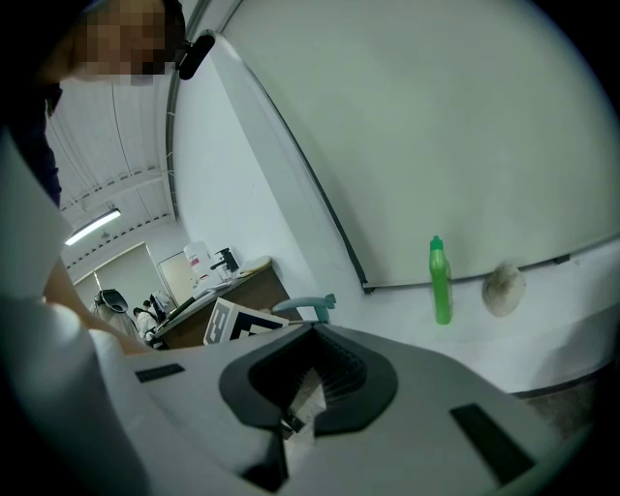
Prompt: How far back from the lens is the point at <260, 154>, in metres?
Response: 0.415 metres

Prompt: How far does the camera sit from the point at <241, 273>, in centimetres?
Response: 58.6 centimetres

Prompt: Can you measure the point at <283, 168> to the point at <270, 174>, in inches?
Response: 2.9 inches

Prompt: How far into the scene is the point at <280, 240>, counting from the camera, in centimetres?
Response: 49.0 centimetres

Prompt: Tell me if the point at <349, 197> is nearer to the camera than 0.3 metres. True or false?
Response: False

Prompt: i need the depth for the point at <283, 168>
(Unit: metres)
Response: 0.475 metres

